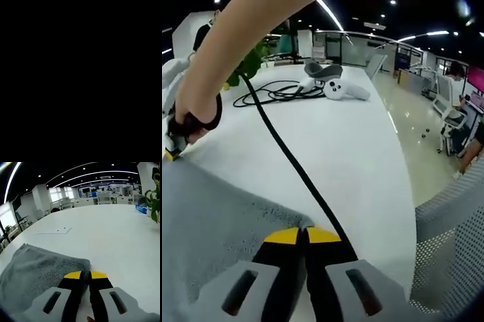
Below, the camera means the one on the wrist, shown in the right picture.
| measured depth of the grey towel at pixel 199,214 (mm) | 113 |
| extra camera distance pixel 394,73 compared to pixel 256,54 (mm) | 4377 |
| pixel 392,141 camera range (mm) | 241 |
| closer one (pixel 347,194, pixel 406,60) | pixel 347,194 |
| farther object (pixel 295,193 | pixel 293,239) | pixel 295,193 |
